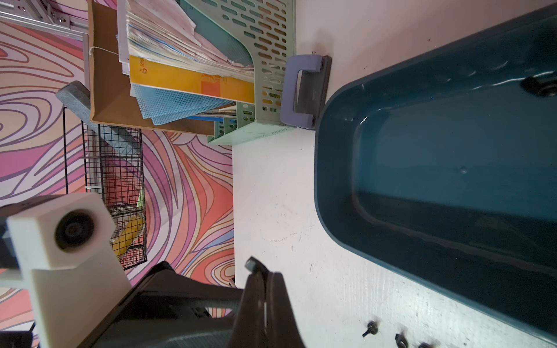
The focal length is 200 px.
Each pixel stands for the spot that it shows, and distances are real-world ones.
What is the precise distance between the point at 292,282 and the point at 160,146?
20.96 inches

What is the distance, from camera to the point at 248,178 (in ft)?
1.876

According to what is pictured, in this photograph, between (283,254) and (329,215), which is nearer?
(329,215)

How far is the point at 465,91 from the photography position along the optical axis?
0.175 metres

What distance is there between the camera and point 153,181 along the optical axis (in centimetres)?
61.2

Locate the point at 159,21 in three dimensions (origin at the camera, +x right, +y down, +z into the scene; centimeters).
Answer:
(-14.6, -19.1, 26.1)

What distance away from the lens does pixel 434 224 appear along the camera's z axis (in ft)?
0.648

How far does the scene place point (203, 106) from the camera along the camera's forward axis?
0.396 meters

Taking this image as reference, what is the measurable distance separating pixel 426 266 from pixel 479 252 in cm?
4.9

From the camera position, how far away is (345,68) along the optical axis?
0.935 ft

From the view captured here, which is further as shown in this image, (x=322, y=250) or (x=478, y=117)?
(x=322, y=250)

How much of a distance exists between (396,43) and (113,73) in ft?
1.629

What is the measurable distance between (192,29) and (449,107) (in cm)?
32.9

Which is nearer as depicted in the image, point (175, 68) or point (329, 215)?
point (329, 215)

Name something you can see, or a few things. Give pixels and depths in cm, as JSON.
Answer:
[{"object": "purple hole punch", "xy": [304, 93], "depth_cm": 33.9}, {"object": "black wing nut", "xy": [250, 264], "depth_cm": 9.8}]

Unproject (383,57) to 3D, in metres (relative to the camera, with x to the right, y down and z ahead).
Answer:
(0.140, -0.133, 0.239)

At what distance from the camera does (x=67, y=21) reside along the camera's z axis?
0.495 meters

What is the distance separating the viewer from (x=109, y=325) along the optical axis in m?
0.107
